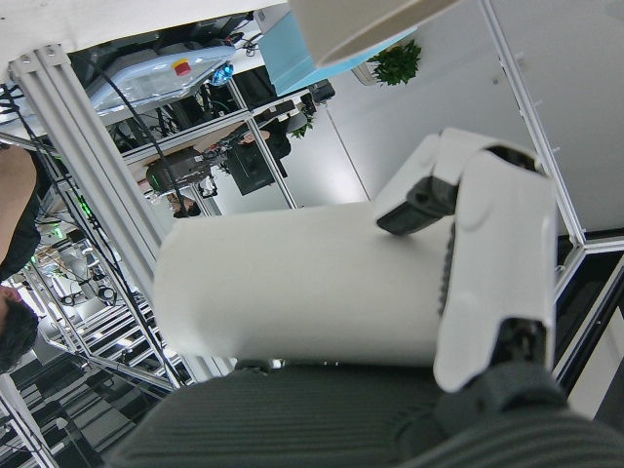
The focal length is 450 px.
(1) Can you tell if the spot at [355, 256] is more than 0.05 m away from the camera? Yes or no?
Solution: yes
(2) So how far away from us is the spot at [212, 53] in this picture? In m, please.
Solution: The depth is 0.825 m.
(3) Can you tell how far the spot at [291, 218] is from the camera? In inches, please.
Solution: About 5.4 in.
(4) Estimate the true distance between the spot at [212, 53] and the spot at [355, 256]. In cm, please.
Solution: Looks like 80.6 cm.
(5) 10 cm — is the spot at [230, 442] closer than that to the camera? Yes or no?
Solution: yes
